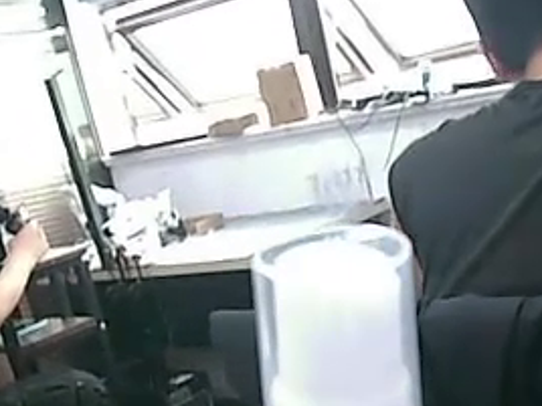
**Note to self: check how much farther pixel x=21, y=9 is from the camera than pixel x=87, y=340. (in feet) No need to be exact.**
about 3 feet

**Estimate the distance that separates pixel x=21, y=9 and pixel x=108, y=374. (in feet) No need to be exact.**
about 5 feet

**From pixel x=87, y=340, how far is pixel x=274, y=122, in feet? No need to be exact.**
about 3 feet

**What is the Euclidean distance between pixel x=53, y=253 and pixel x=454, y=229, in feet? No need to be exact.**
about 6 feet

